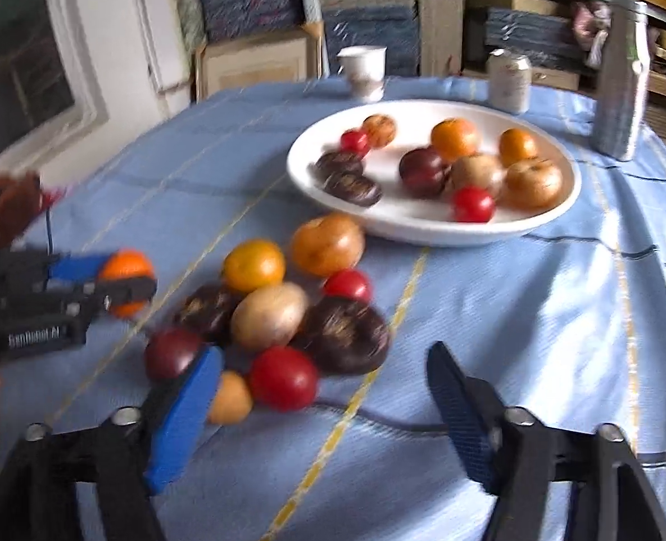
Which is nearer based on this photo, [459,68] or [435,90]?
[435,90]

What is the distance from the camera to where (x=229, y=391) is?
0.148m

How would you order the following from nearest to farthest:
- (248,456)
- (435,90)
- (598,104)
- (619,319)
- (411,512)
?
(411,512) → (248,456) → (619,319) → (598,104) → (435,90)

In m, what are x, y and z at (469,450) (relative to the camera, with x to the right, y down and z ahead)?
(0.035, 0.046, 0.075)

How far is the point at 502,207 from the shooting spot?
0.812 ft

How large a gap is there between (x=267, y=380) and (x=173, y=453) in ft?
0.258

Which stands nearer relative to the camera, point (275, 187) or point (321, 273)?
point (321, 273)

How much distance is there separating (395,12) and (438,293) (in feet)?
4.361

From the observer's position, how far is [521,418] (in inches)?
2.79

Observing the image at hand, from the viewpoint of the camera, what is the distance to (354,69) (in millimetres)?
470

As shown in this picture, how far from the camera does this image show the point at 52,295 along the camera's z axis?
133 mm

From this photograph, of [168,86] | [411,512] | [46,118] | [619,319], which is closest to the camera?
[411,512]

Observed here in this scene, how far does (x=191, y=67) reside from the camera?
140.3cm

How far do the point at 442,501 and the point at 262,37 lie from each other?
162.1 cm

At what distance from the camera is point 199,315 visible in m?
0.187

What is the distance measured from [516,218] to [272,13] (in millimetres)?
1554

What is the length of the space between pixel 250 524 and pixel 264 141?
41.8 cm

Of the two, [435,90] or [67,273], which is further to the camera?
[435,90]

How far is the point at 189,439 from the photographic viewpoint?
81mm

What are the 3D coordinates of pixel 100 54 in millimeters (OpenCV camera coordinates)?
(-946, -876, 967)

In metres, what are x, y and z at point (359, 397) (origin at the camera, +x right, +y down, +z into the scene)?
(0.013, 0.062, 0.161)

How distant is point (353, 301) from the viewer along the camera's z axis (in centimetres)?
17.5

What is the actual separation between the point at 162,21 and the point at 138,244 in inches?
60.20
